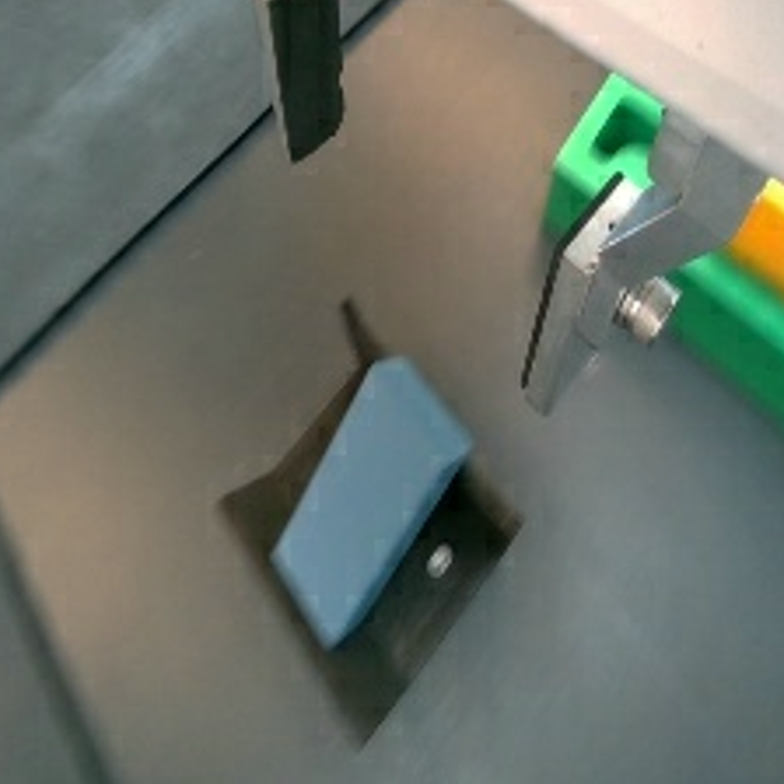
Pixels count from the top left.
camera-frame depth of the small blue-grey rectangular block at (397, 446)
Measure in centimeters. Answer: 24.6 cm
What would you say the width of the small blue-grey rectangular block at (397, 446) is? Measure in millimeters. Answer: 54 mm
